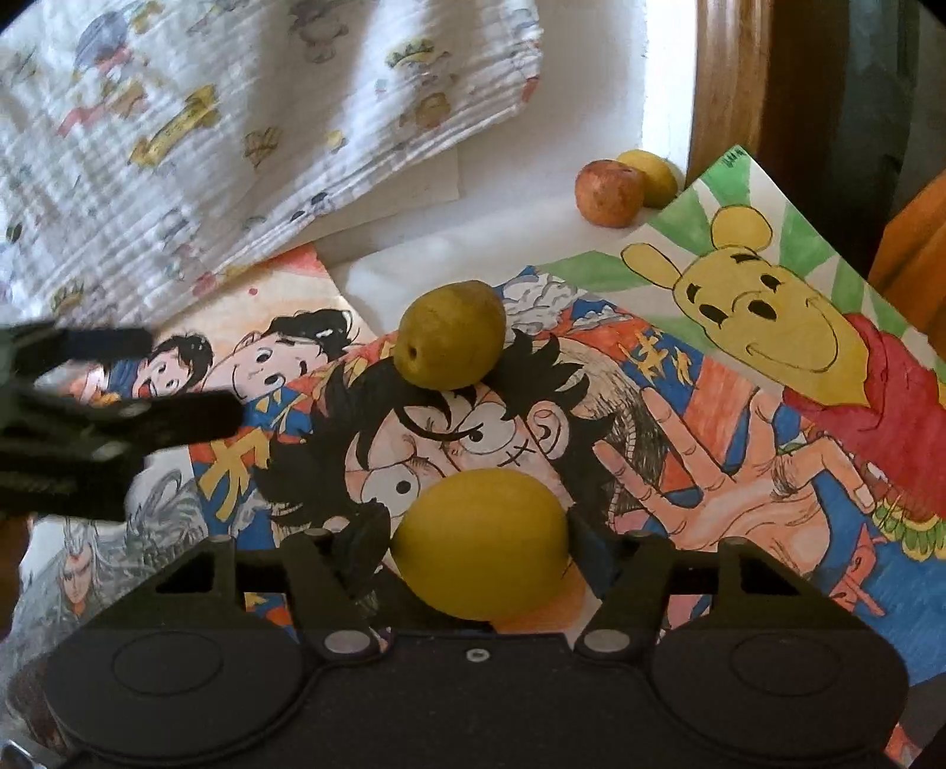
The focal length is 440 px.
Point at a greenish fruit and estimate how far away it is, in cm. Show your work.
Pixel: (450, 335)
Opposite edges: (393, 346), (506, 328)
Span in the image = sqrt((506 - 393)^2 + (346 - 328)^2) = 114 px
Actual span: about 5.8 cm
Distance = focal length * actual span / span in the image = 440 * 5.8 / 114 = 22.4 cm
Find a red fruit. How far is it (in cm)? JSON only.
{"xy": [609, 193], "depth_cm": 33.7}
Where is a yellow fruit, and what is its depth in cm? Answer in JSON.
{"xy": [480, 542], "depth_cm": 12.3}
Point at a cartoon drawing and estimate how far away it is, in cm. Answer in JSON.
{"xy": [680, 414], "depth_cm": 20.2}
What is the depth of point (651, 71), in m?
0.333
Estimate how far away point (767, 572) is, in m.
0.070
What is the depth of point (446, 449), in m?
0.218
